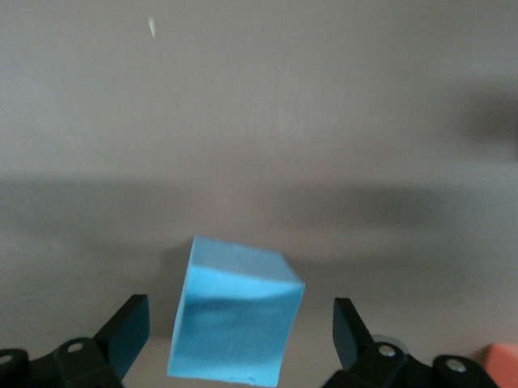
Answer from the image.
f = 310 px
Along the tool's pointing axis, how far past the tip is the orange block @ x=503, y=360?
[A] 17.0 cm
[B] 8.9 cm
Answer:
B
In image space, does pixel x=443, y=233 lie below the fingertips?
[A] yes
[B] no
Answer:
B
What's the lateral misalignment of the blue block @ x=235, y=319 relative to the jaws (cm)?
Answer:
0.3 cm to the left
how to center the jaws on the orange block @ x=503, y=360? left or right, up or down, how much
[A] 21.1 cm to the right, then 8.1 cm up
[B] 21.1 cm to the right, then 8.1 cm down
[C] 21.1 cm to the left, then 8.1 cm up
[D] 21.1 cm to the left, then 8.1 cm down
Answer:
B
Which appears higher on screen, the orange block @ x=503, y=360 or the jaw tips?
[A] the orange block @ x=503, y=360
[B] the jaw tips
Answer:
B
